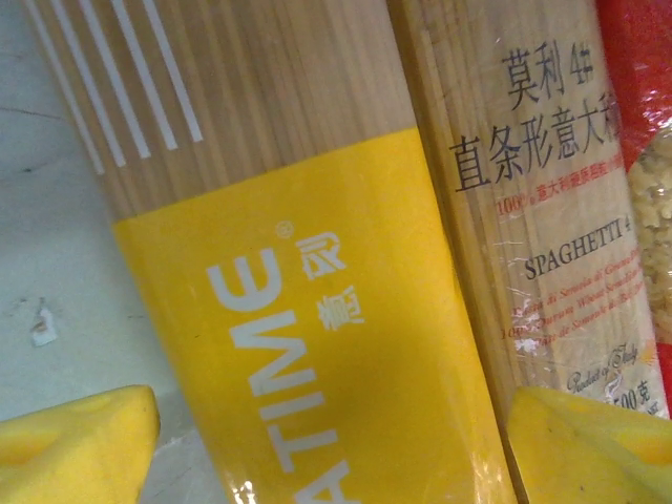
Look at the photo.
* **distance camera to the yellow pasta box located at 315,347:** 92 mm
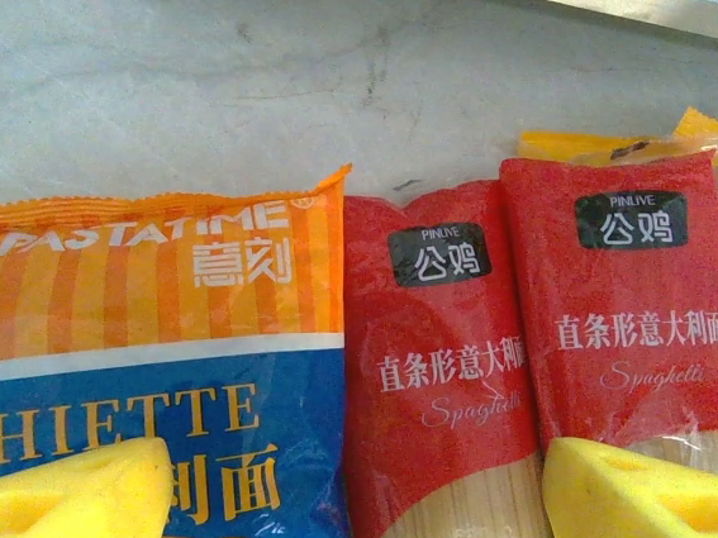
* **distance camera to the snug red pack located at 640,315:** 171 mm
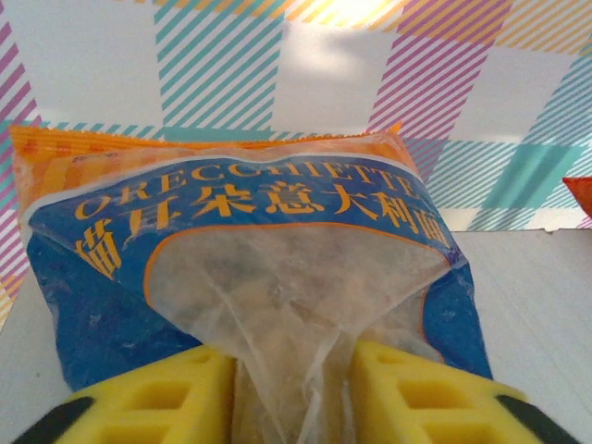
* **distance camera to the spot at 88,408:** 59 mm
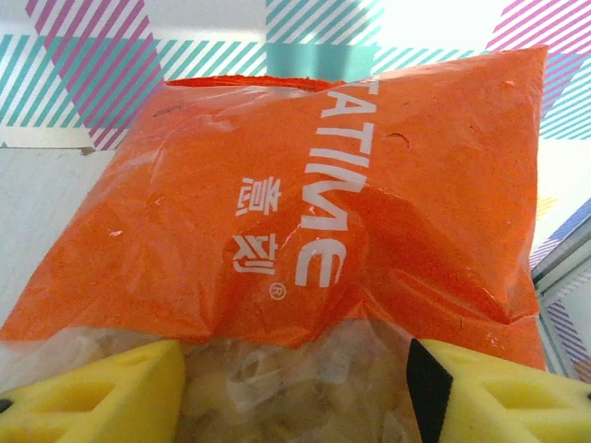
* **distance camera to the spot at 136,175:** 116 mm
